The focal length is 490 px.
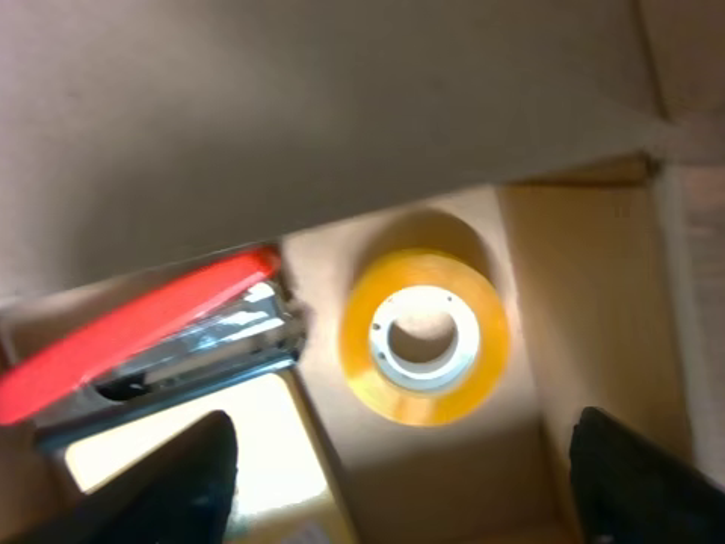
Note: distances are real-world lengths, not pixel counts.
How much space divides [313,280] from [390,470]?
77 millimetres

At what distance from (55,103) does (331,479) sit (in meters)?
0.15

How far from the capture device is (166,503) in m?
0.07

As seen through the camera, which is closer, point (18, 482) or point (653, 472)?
point (653, 472)

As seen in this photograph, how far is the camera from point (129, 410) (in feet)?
0.56

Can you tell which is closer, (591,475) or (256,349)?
(591,475)

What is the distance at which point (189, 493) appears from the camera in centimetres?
8.0

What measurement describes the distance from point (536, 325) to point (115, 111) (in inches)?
5.07

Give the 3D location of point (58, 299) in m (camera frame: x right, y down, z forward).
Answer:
(-0.105, 0.010, 0.177)

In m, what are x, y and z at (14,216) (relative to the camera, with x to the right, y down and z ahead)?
(-0.054, -0.009, 0.079)

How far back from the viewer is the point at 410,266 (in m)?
0.16

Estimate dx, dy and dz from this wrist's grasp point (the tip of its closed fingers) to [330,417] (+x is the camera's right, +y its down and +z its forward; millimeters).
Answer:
(-18, 19, 86)

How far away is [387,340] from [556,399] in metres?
0.06

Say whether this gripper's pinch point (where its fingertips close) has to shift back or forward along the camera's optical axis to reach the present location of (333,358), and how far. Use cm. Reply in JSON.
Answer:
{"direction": "forward", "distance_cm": 8.3}

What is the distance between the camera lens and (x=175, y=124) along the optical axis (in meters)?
0.08

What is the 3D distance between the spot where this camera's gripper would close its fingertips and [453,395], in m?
0.07

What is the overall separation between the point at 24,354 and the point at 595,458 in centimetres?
18.6

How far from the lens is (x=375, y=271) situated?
0.528 ft

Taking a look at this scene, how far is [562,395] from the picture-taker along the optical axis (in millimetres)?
145

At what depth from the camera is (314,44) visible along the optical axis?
0.07 m

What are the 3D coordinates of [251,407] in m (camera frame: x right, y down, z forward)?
(-0.038, 0.047, 0.172)

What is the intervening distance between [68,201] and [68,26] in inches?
1.01

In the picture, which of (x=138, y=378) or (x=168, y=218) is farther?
(x=138, y=378)

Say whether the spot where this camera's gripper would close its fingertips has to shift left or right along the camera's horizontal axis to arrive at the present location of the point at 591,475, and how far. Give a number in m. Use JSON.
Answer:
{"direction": "right", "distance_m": 0.031}

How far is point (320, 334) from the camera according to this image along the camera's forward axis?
0.579 feet
